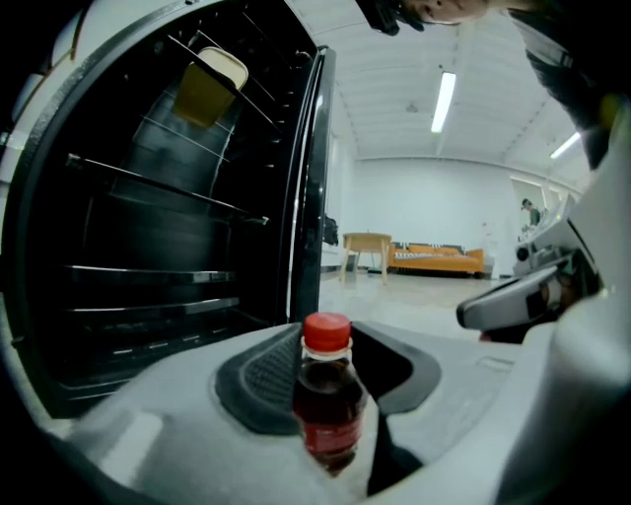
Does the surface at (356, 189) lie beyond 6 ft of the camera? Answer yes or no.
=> Yes.
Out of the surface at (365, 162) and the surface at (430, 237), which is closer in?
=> The surface at (430, 237).
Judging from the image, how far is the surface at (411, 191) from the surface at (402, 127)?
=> Approx. 4.6 ft.
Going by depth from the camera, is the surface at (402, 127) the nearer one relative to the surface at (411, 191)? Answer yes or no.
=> Yes.
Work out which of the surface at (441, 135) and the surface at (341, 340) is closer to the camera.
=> The surface at (341, 340).
